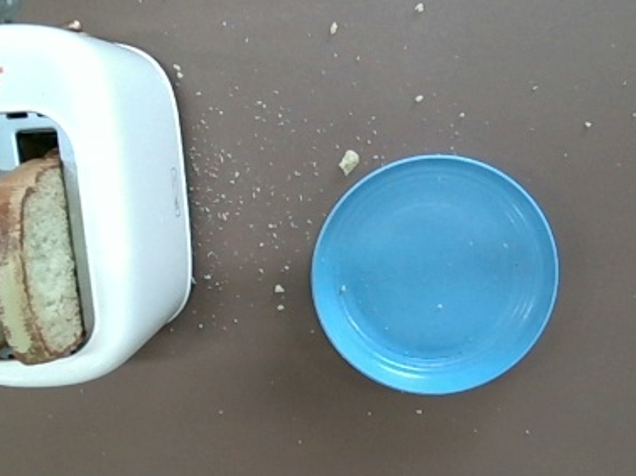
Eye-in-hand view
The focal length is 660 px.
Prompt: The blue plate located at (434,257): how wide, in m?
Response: Best guess: 0.197 m.

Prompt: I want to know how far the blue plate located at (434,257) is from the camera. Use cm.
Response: Estimated at 53.9 cm.

